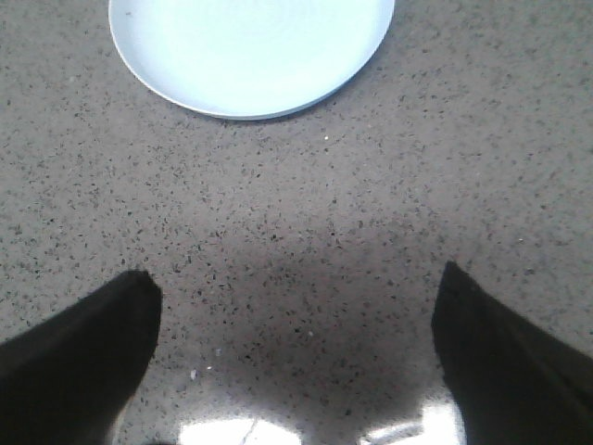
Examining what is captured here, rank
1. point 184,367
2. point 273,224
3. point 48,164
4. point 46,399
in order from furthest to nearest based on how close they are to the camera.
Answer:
point 48,164
point 273,224
point 184,367
point 46,399

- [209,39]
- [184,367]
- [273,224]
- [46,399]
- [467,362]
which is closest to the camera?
[46,399]

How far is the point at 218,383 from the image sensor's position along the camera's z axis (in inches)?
9.14

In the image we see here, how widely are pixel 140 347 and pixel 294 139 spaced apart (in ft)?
0.63

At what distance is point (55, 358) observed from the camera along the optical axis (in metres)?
0.08

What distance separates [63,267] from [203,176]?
9.3 cm

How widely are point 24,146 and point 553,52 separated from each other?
0.34 m

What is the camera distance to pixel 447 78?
28.5 centimetres

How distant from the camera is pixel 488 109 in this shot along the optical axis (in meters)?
0.28

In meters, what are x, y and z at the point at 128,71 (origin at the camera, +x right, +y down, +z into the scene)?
(-0.112, -0.086, 0.304)

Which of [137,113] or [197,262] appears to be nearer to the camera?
[197,262]

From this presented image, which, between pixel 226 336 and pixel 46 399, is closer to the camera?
pixel 46 399

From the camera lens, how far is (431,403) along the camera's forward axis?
0.729 ft

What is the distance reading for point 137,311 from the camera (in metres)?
0.10

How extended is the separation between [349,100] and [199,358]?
0.571ft

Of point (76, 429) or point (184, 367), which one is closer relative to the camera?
point (76, 429)

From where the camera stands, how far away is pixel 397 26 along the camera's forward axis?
0.30 metres

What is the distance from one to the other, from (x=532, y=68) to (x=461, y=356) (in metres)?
0.24

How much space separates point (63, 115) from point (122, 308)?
0.793 ft

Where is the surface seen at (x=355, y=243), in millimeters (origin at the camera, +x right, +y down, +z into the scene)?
(32, 23, 252)

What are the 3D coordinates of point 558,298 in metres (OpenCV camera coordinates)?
(0.134, 0.049, 0.235)

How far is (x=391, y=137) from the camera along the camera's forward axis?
0.27m

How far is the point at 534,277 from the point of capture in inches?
9.43
